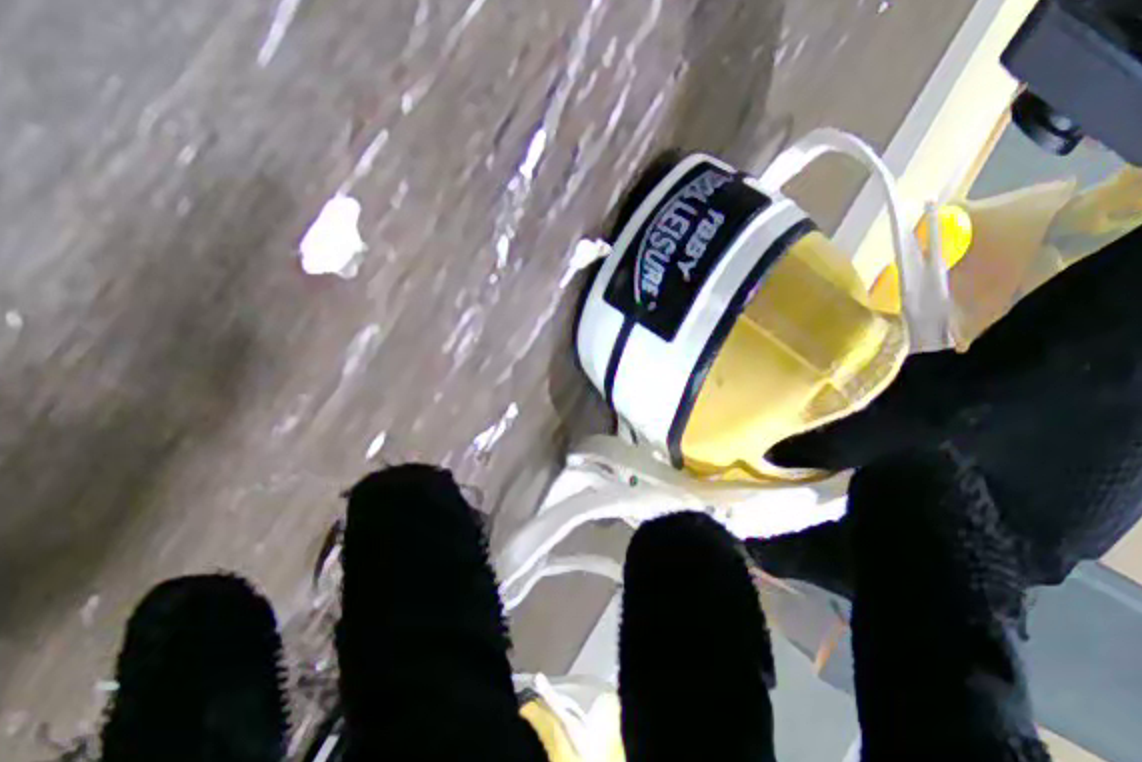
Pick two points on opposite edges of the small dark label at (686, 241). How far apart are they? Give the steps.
Physical size ≈ 4.1 cm
Endpoints: (632, 318), (735, 173)
Size in the image = √((735 − 632)² + (318 − 173)²) = 178 px
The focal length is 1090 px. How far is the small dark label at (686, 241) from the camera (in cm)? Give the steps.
Depth = focal length × physical size / size in the image = 1090 × 4.1 / 178 = 25.1 cm
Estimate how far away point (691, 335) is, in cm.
24.2
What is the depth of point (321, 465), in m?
0.18
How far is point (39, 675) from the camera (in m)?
0.14
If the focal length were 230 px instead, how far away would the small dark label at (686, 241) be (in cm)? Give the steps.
Depth = focal length × physical size / size in the image = 230 × 4.1 / 178 = 5.3 cm
